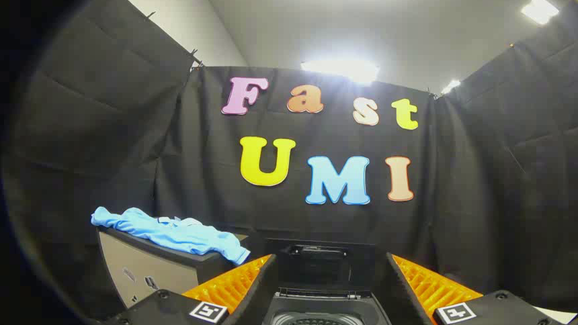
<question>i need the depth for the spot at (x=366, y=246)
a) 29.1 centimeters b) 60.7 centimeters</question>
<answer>b</answer>
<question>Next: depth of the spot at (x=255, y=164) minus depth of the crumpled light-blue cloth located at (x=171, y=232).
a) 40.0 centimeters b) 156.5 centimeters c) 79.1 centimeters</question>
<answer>c</answer>
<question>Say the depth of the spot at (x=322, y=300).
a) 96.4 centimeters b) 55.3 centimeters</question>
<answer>b</answer>
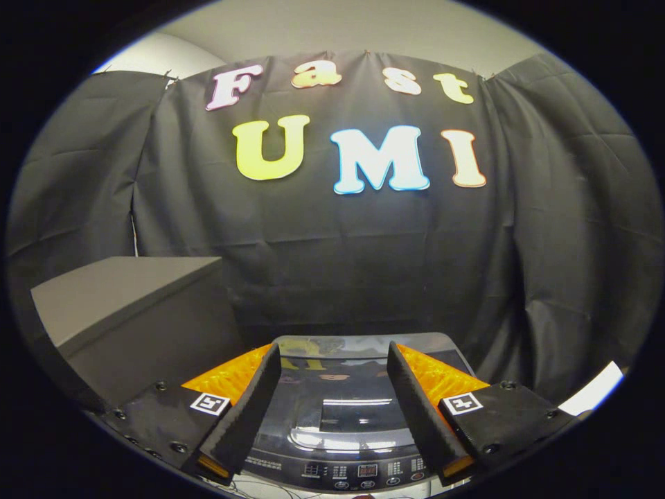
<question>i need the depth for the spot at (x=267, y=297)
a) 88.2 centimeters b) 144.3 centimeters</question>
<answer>a</answer>
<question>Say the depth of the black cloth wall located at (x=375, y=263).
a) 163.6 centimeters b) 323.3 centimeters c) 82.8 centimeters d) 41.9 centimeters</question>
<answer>c</answer>
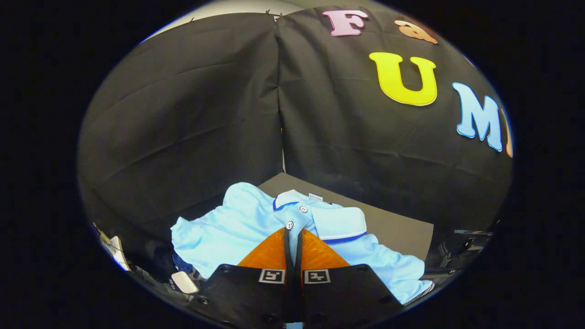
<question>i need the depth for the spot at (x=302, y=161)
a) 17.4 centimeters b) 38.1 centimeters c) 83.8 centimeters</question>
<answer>c</answer>
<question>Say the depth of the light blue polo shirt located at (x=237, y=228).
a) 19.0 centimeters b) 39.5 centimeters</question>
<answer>a</answer>
